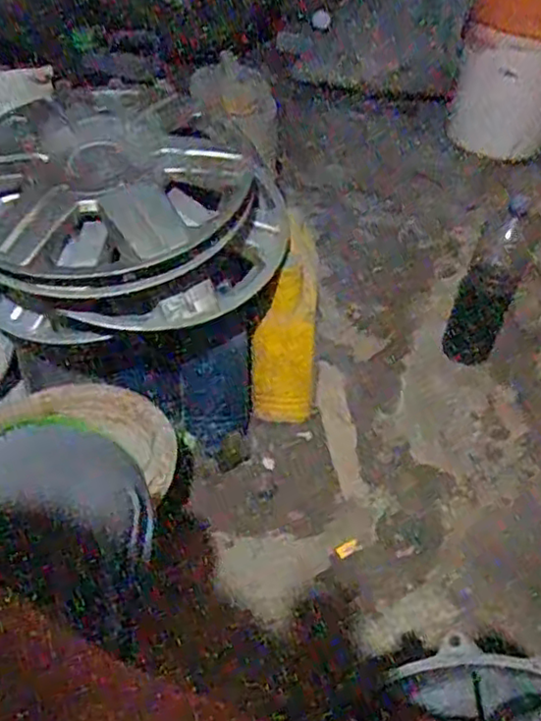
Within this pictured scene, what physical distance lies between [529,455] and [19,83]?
2.889 feet

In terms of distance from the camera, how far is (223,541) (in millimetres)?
900

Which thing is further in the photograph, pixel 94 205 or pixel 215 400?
pixel 215 400

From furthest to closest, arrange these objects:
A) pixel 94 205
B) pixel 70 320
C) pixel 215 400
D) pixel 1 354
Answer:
pixel 215 400, pixel 1 354, pixel 70 320, pixel 94 205

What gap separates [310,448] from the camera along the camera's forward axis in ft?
3.341

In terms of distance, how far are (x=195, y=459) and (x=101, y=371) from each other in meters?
0.198

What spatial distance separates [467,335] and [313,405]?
0.314m

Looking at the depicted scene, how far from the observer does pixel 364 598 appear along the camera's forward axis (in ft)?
2.846

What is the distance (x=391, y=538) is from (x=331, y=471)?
12.9 cm

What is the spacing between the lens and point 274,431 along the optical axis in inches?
40.24

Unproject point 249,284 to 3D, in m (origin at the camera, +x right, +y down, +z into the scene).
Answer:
(-0.025, -0.093, 0.818)

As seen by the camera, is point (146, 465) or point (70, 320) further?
point (146, 465)

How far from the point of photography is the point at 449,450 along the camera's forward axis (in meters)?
1.029

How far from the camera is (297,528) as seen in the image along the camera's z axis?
93.3 centimetres

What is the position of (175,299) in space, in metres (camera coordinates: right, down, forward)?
(-0.107, -0.069, 0.757)

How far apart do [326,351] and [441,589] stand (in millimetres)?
440

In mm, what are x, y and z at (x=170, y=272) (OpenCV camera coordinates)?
(-105, -92, 706)

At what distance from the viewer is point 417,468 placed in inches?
39.61

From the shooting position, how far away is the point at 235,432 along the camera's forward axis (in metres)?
1.005

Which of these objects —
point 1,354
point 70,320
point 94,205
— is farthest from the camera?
point 1,354

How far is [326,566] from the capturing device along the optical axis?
90.1 cm

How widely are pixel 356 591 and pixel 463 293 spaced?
1.811 feet
